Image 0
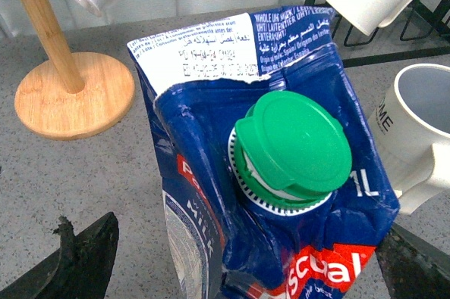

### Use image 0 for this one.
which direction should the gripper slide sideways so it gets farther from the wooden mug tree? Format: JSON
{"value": "right"}

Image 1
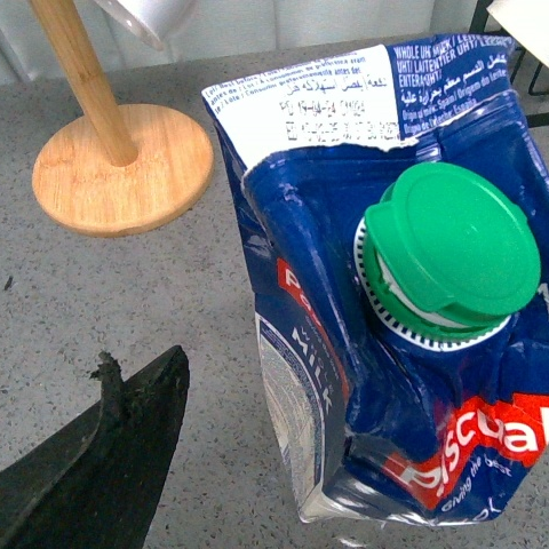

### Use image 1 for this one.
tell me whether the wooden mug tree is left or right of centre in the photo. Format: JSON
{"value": "left"}

